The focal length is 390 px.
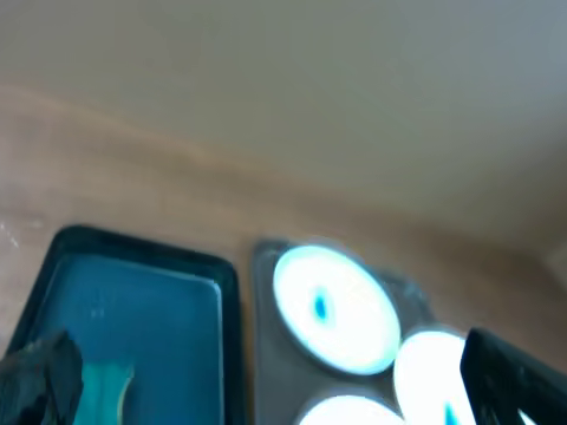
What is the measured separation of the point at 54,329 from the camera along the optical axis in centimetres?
32.8

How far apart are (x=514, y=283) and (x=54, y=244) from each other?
2.824 feet

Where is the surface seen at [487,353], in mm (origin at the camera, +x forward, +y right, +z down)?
(85, 45, 31)

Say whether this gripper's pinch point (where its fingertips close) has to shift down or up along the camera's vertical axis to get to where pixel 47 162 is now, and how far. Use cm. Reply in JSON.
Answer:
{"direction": "up", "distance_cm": 9.6}

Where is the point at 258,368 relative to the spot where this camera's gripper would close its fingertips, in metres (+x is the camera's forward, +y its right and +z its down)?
(0.299, -0.022, 0.128)

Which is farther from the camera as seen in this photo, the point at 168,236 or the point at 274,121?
the point at 274,121

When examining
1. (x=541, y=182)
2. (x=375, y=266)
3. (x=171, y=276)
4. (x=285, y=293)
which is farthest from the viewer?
(x=541, y=182)

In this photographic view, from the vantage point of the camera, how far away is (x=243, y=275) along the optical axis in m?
0.479

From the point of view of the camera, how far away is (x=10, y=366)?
0.233 feet

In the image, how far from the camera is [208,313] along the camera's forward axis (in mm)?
414

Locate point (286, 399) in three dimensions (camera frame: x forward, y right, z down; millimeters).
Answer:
(386, 3, 189)

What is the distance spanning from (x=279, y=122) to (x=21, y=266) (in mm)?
423

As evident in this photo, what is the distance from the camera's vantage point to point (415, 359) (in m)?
0.514

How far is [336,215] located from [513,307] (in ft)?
1.323

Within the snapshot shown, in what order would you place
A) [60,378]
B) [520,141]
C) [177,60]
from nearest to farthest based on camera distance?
[60,378] → [177,60] → [520,141]

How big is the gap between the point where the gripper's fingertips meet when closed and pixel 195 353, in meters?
0.311

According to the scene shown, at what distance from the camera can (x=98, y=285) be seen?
0.377 metres

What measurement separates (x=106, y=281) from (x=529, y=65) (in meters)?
0.710

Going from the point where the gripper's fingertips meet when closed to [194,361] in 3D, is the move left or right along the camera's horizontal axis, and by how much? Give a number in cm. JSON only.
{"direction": "left", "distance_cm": 8.3}

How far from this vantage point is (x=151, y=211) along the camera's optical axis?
48.4 cm

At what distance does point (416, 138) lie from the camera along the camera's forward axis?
27.83 inches

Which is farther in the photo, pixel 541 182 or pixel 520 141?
pixel 541 182

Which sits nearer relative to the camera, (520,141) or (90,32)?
(90,32)

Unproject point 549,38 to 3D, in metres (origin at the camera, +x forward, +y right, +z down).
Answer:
(0.611, 0.419, -0.274)

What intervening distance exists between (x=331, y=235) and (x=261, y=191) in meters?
0.135

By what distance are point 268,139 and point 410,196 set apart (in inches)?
13.39

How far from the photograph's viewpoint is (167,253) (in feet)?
1.368
